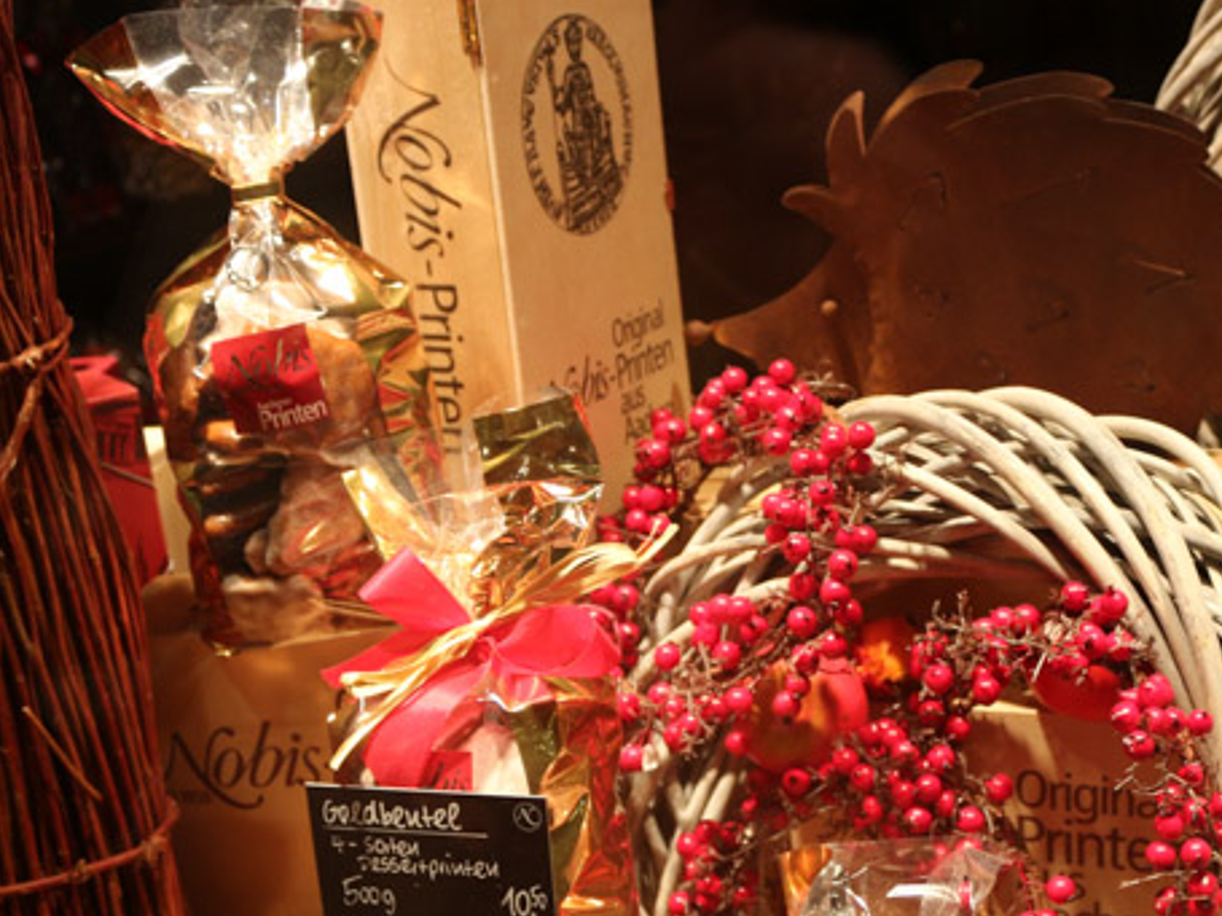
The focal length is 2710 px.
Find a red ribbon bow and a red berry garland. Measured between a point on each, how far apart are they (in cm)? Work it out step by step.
Red ribbon bow: pixel (465, 662), depth ≈ 103.5 cm
Red berry garland: pixel (890, 721), depth ≈ 113.5 cm
Difference in the image plane ≈ 16.3 cm
Depth difference = 113.5 - 103.5 = 10.0 cm
Total distance = √(difference in the image plane² + depth difference²) = √(16.3² + 10.0²) = 19.1 cm
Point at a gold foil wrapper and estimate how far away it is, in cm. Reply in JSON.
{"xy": [264, 302], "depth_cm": 113.1}
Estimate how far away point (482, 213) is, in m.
1.21
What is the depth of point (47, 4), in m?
1.41
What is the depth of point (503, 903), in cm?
101.6
